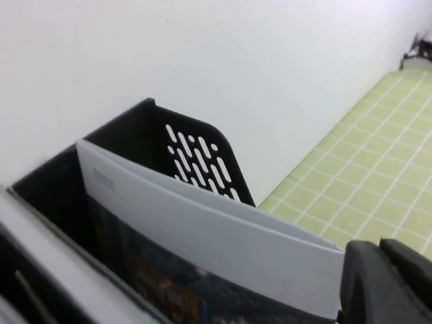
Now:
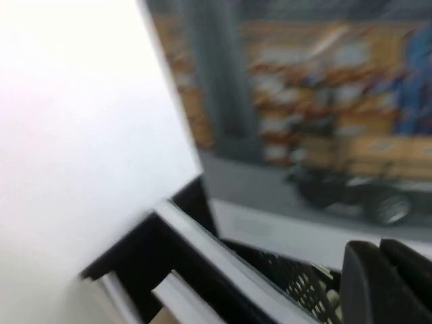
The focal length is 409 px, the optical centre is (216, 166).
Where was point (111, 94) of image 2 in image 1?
out of view
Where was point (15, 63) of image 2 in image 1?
out of view
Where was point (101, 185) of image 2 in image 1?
out of view
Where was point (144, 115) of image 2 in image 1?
out of view
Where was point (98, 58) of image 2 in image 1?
out of view
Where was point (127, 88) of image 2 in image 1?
out of view
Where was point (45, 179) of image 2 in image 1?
out of view
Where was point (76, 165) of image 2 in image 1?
out of view
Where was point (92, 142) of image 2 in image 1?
out of view
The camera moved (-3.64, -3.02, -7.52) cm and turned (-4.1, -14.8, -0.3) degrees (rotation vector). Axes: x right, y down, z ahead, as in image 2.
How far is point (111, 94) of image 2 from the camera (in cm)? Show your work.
In image 1: out of view, so can't triangulate
Depth: about 35.2 cm
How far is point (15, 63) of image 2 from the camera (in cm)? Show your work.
In image 1: out of view, so can't triangulate
Depth: about 29.3 cm
